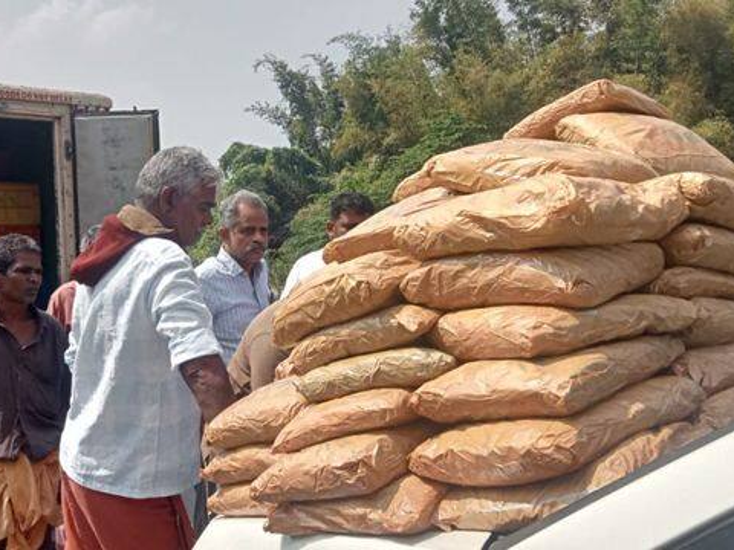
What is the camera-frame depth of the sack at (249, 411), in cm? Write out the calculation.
Edge pixels: (204, 446), (303, 396)
Physical span parallel to the image plane ~ 28.2 cm
Apparent span = sqrt((303 - 204)**2 + (446 - 396)**2) = 111 px
Focal length ~ 870 px
Depth = focal length * physical span / apparent span = 870 * 28.2 / 111 = 221.0 cm
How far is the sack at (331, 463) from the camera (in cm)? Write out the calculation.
Edge pixels: (252, 496), (433, 428)
Physical span parallel to the image plane ~ 40.9 cm
Apparent span = sqrt((433 - 252)**2 + (496 - 428)**2) = 193 px
Depth = focal length * physical span / apparent span = 870 * 40.9 / 193 = 184.4 cm
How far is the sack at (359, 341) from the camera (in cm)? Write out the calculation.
Edge pixels: (287, 357), (441, 314)
Physical span parallel to the image plane ~ 37.2 cm
Apparent span = sqrt((441 - 287)**2 + (357 - 314)**2) = 160 px
Depth = focal length * physical span / apparent span = 870 * 37.2 / 160 = 202.3 cm
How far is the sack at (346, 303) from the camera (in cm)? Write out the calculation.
Edge pixels: (272, 325), (421, 263)
Physical span parallel to the image plane ~ 38.6 cm
Apparent span = sqrt((421 - 272)**2 + (325 - 263)**2) = 161 px
Depth = focal length * physical span / apparent span = 870 * 38.6 / 161 = 208.6 cm
